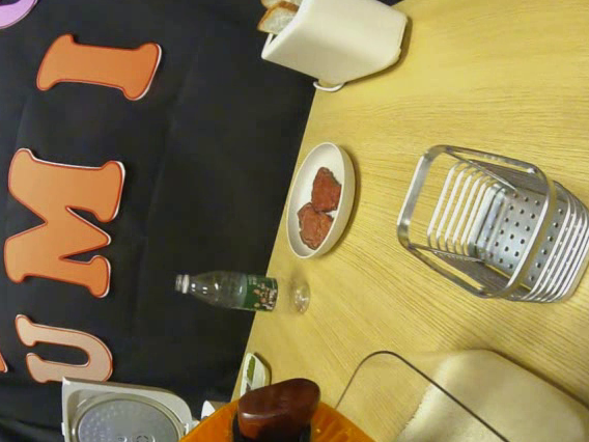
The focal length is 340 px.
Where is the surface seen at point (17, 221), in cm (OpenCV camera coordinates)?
(-67.6, -1.9, 61.1)

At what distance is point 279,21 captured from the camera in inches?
14.84

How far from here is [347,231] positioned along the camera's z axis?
47.6 cm

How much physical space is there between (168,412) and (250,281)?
29.0cm

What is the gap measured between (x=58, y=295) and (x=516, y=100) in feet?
3.237

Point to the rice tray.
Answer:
[482, 432]

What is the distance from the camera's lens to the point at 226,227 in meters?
0.780

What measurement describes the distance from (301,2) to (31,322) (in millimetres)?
1026

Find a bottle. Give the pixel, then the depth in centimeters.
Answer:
(229,292), 48.6 centimeters

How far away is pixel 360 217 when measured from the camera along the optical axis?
45.2 centimetres

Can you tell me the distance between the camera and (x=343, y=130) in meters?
0.549

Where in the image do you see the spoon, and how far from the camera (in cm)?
(278, 410), 9.2 cm

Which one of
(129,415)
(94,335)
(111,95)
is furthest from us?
(94,335)

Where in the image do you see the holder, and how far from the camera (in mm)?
(502,225), 224 mm

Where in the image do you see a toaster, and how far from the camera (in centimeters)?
[340,32], 35.3 centimeters

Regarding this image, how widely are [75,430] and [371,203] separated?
1.963 feet

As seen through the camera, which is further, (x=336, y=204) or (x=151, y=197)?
(x=151, y=197)

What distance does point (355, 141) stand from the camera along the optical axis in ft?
1.662

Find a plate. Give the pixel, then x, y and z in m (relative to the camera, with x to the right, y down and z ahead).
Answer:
(320, 201), at (0.043, -0.036, 0.540)

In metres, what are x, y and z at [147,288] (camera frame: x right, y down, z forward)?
(-0.366, 0.188, 0.759)

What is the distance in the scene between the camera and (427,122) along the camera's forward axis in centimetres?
34.8

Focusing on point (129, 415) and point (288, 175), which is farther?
point (288, 175)

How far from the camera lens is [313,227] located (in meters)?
0.549
